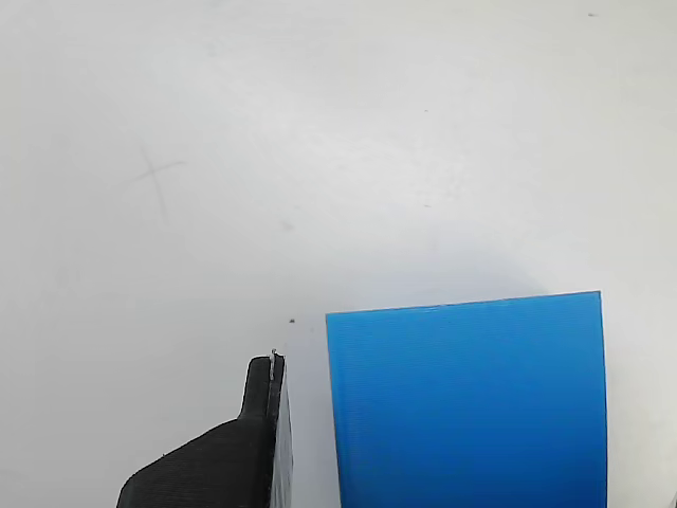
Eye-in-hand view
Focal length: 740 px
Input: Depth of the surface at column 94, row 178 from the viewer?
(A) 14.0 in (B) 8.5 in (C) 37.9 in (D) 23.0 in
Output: B
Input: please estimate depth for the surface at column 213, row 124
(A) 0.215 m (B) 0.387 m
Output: A
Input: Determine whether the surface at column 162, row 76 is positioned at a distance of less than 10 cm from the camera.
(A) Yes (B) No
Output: B
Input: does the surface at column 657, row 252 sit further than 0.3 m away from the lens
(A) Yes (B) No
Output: B
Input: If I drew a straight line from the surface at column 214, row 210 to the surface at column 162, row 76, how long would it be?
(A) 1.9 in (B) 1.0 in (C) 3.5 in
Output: A
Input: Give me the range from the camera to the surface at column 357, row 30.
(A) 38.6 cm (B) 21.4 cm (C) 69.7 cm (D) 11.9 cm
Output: B
